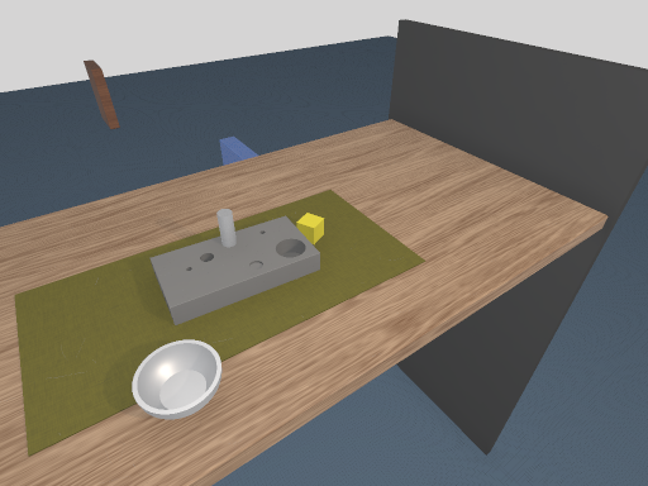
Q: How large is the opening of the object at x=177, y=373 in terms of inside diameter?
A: roughly 0.075 m
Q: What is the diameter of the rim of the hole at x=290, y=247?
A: roughly 0.041 m
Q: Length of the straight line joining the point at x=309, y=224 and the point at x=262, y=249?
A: roughly 0.087 m
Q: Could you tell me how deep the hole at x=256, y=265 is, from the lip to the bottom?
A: roughly 0.003 m
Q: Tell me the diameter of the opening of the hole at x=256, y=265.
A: roughly 0.018 m
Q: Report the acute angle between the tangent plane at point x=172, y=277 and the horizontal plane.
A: roughly 0°
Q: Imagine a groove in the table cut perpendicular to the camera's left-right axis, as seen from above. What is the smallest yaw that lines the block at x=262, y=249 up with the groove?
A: roughly 59°
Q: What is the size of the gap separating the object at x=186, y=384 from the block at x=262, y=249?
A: roughly 0.051 m
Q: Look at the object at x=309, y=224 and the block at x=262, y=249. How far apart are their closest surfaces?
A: roughly 0.006 m
